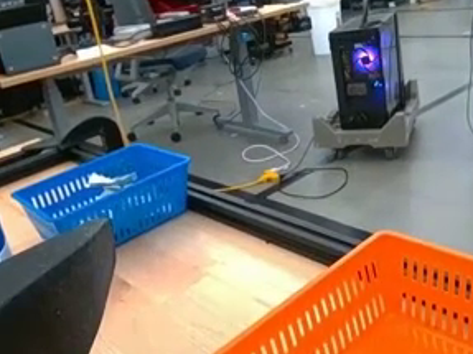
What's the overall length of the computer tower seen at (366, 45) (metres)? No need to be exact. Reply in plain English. 0.5 m, roughly.
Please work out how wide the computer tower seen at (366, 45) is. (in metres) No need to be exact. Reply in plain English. Roughly 0.3 m.
